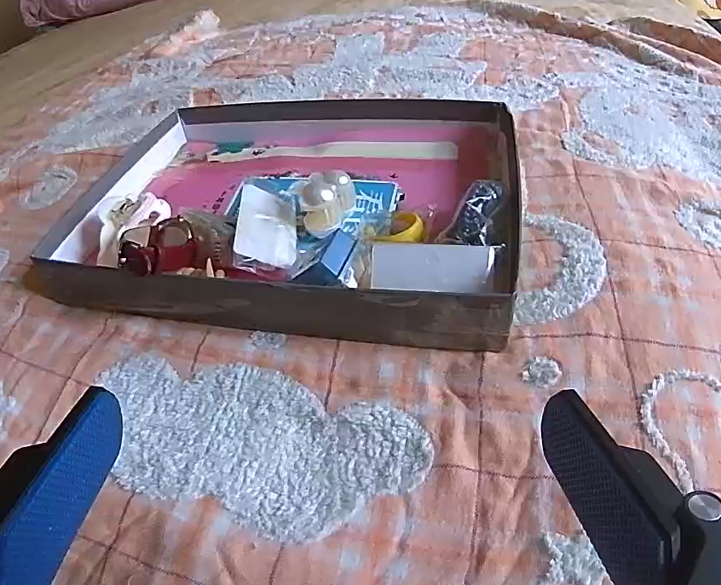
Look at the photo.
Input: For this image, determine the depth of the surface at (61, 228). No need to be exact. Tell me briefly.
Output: Depth: 326 mm.
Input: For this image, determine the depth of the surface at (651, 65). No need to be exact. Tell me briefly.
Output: Depth: 541 mm.
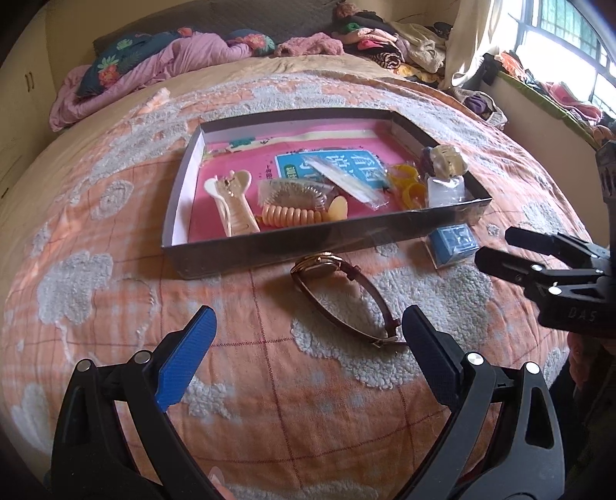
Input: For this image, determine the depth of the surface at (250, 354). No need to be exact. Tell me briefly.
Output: Depth: 140 mm.
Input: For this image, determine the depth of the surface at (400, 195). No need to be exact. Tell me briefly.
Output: Depth: 224 mm.
